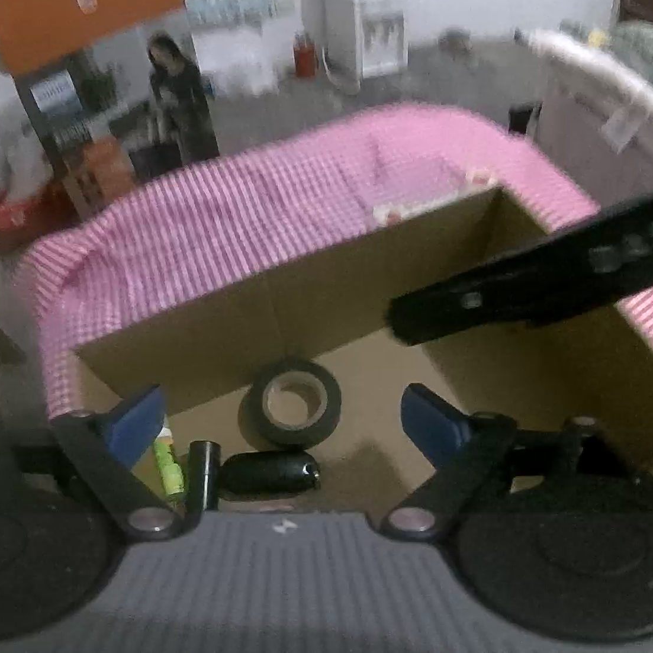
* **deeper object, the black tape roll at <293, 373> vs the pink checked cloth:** the pink checked cloth
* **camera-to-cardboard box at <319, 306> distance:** 12 inches
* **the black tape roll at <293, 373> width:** 3 inches
